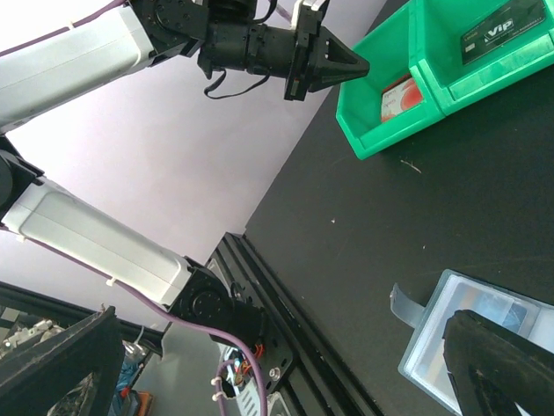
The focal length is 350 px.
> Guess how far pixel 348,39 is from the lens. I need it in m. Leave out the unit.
0.749
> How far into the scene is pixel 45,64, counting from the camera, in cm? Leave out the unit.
32.8
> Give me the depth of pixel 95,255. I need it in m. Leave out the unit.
0.373
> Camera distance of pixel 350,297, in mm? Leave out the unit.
400
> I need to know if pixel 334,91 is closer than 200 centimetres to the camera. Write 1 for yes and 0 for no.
1
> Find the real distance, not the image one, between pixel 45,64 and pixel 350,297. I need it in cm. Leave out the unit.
40.1
